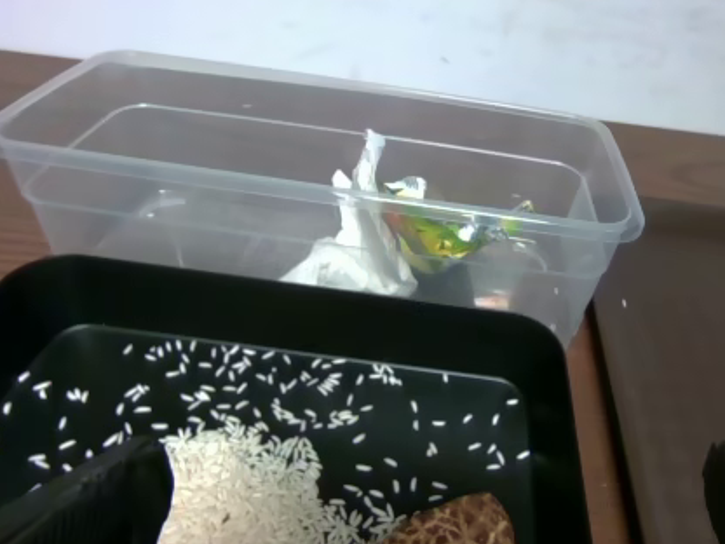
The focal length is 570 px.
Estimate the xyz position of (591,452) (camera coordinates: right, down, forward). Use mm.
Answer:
(113, 89, 266)

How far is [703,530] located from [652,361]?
10.2 cm

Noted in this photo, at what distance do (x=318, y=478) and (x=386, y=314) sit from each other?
85 mm

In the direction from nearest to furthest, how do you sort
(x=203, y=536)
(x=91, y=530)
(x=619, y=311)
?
(x=91, y=530), (x=203, y=536), (x=619, y=311)

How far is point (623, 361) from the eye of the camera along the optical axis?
312mm

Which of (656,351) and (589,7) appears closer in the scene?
(656,351)

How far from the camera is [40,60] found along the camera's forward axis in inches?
23.78

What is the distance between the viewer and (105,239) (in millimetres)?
306

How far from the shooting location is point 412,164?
14.79 inches

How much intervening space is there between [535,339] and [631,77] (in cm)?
40.5

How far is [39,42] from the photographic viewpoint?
608 mm

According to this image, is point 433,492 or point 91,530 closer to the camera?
point 91,530

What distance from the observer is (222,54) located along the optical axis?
1.939 ft

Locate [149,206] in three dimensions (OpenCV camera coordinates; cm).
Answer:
(-9.9, -3.1, 28.4)

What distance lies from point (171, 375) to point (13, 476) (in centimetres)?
7.3

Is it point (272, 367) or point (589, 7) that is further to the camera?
point (589, 7)

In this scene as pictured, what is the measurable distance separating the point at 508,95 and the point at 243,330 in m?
0.404

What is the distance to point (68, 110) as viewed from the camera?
339mm

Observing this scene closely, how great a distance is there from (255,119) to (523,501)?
0.922 feet

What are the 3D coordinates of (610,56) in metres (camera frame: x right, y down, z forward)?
(0.250, -0.218, 0.539)

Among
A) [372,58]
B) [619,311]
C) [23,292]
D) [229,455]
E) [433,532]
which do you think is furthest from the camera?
[372,58]

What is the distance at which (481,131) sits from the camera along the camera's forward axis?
0.354 m

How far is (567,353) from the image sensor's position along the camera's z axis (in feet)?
1.032
